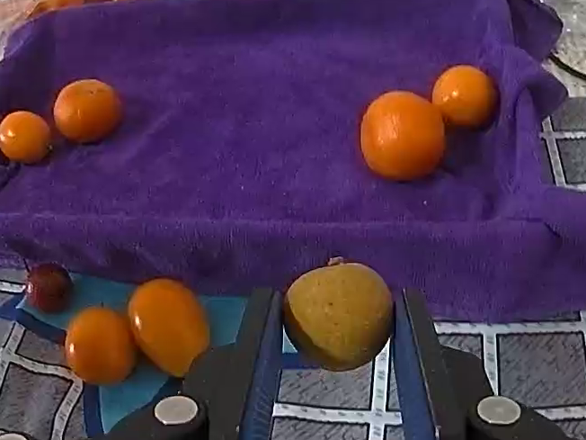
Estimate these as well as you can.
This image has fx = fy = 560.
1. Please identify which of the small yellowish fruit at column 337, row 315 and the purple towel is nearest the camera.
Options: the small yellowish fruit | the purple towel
the small yellowish fruit
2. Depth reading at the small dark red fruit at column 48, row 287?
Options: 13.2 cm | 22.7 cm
22.7 cm
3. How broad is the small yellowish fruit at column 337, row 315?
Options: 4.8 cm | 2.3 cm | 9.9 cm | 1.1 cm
2.3 cm
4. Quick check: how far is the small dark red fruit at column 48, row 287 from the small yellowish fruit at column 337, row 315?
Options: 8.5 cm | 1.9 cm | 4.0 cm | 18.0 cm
18.0 cm
